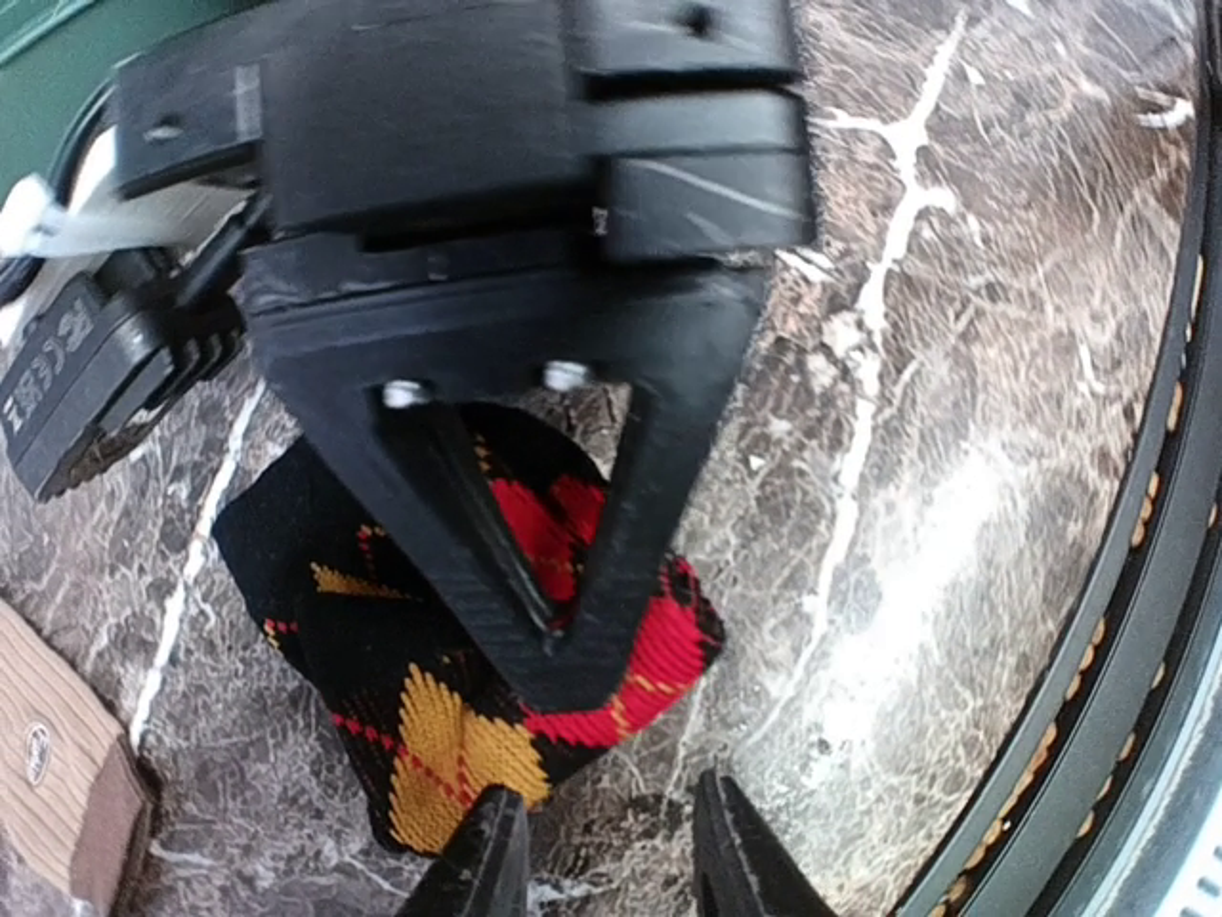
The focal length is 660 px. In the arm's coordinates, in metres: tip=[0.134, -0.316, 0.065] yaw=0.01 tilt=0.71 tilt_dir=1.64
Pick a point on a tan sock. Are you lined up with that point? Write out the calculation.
Tan sock: pixel (73, 797)
Spot straight below the gripper: (620, 754)
Gap right in the image ≈ -0.177 m
Gap up in the image ≈ -0.036 m
Image right, in the arm's axes = (cos(yaw), sin(yaw)) = (cos(0.01), sin(0.01)) = (1.000, 0.010)
Image up, in the arm's axes = (-sin(yaw), cos(yaw)) = (-0.010, 1.000)
Move = gap right * image right + gap up * image up = -0.177 * (1.000, 0.010) + (-0.036) * (-0.010, 1.000) = (-0.177, -0.038) m
New position = tip + move = (0.134, -0.316) + (-0.177, -0.038) = (-0.043, -0.354) m
Length of the move = sqrt((-0.177)^2 + (-0.038)^2) = 0.181 m
Lined up (within 0.02 m)? 0.181 >= 0.02, so no
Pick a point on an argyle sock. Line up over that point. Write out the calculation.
Argyle sock: pixel (434, 730)
Spot straight below the gripper: (620, 754)
Gap right in the image ≈ -0.036 m
Gap up in the image ≈ 0.008 m
Image right, in the arm's axes = (cos(yaw), sin(yaw)) = (cos(0.01), sin(0.01)) = (1.000, 0.010)
Image up, in the arm's axes = (-sin(yaw), cos(yaw)) = (-0.010, 1.000)
Move = gap right * image right + gap up * image up = -0.036 * (1.000, 0.010) + 0.008 * (-0.010, 1.000) = (-0.036, 0.008) m
New position = tip + move = (0.134, -0.316) + (-0.036, 0.008) = (0.098, -0.308) m
Length of the move = sqrt((-0.036)^2 + 0.008^2) = 0.037 m
Lined up before the move (within 0.02 m)? 0.037 >= 0.02, so no
